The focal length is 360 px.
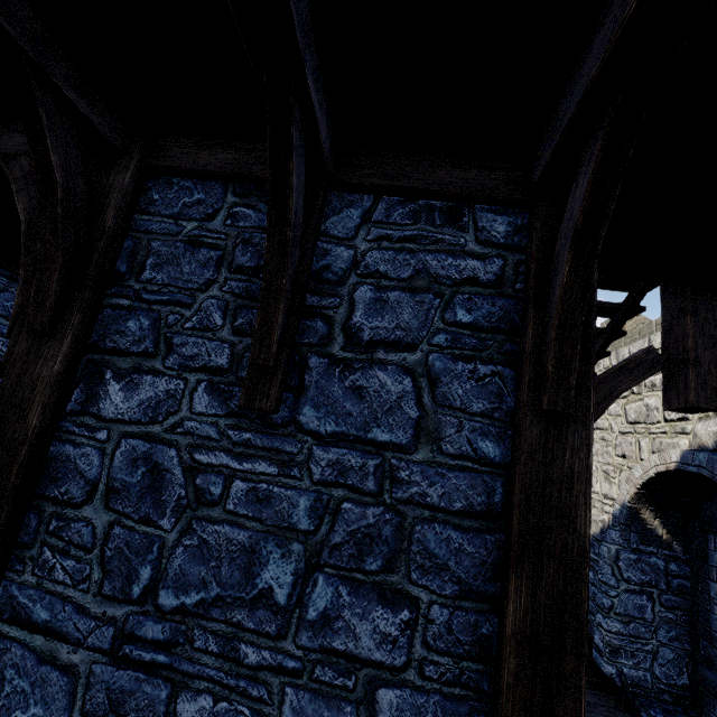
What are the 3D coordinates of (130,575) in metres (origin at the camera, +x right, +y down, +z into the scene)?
(-1.22, 1.16, 1.91)

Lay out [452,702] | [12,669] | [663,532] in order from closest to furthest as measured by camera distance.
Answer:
[452,702] → [12,669] → [663,532]

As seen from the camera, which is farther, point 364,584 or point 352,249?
point 352,249

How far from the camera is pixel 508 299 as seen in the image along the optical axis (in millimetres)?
2090

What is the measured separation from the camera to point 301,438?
2.00 metres

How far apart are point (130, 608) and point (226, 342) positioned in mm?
1493

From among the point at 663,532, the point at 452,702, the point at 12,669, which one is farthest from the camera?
the point at 663,532

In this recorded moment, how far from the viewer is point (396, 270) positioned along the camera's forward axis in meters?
2.20

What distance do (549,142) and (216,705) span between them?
3.26 metres

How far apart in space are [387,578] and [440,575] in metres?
0.27

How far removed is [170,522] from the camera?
1.96 meters

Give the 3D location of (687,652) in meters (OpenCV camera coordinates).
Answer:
(5.36, 4.79, 5.84)

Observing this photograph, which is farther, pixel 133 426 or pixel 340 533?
pixel 133 426

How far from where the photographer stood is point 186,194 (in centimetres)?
248

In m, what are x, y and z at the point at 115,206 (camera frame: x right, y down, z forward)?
(-1.58, -0.99, 2.34)

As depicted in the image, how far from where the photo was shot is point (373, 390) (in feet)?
6.67

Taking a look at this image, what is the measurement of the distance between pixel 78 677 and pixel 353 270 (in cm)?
260

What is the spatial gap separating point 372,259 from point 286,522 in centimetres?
160

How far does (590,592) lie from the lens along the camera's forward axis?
23.3 feet

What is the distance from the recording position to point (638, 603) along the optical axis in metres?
6.07

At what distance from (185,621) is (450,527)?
1441 millimetres

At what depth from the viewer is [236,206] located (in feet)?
7.94

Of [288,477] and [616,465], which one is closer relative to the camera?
[288,477]
